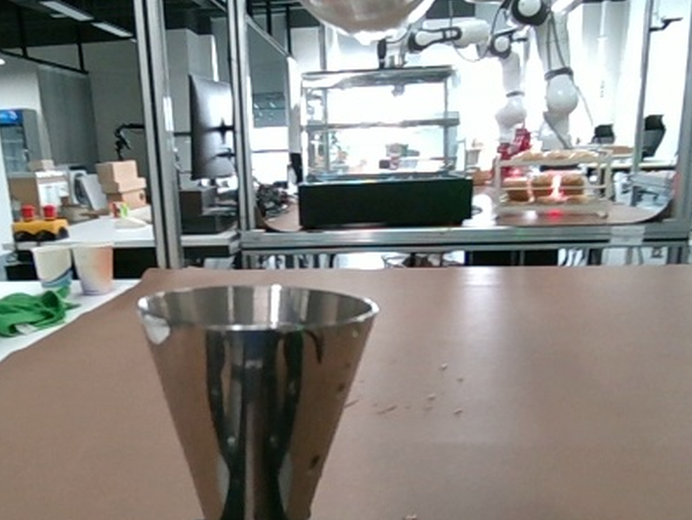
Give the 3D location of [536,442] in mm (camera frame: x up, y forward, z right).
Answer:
(-142, 523, 148)

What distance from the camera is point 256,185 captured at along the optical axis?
1.922 m

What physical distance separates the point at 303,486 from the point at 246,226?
179.0cm

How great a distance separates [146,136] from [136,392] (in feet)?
2.313

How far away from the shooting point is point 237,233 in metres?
1.915

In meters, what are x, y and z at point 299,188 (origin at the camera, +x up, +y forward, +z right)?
(0.193, 1.886, -0.129)

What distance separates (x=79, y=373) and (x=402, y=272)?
2.214ft

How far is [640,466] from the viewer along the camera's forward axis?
1.578 feet

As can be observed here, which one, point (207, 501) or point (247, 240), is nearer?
point (207, 501)

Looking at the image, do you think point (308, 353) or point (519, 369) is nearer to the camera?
point (308, 353)

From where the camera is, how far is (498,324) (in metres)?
0.875

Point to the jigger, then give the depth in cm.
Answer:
(254, 413), 12.1 cm

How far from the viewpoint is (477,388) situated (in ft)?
2.117

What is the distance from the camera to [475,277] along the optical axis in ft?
3.861

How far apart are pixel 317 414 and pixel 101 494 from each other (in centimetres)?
38.4

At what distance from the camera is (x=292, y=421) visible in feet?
0.406

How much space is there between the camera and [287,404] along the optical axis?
12.2 cm

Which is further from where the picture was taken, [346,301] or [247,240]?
[247,240]
